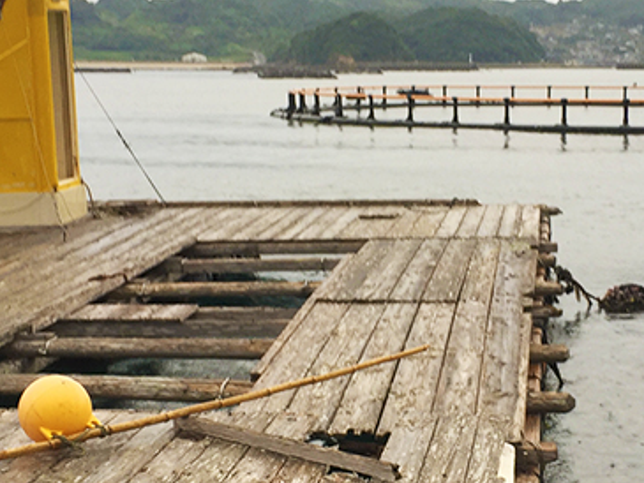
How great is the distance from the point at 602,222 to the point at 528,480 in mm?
17921

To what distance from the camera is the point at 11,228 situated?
11.7 m

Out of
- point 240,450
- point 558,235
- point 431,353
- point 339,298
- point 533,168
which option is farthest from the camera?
point 533,168

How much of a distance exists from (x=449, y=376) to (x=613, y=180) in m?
25.8

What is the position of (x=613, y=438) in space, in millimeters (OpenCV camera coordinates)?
(2689, 1817, 9076)

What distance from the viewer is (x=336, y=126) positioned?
55.5 metres

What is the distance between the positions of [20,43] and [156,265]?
124 inches

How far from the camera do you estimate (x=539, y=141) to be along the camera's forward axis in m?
44.2

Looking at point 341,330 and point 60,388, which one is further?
point 341,330

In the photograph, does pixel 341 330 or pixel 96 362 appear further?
pixel 96 362

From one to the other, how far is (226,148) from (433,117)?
773 inches

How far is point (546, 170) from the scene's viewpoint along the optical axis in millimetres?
34624

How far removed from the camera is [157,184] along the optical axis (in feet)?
113

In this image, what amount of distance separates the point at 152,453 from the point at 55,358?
2.85 m

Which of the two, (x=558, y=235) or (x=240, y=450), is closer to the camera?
(x=240, y=450)

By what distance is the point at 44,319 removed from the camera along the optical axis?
790 centimetres

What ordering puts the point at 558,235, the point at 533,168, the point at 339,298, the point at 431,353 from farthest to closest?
1. the point at 533,168
2. the point at 558,235
3. the point at 339,298
4. the point at 431,353

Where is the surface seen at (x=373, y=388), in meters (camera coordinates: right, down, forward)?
(0.31, 0.88, 5.97)

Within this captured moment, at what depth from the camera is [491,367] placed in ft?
20.6

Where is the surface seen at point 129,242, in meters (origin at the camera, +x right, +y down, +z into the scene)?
(-2.10, 0.01, 11.19)

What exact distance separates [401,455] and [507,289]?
137 inches

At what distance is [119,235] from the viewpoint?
11.6 m

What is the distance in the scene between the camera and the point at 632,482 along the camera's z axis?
809cm
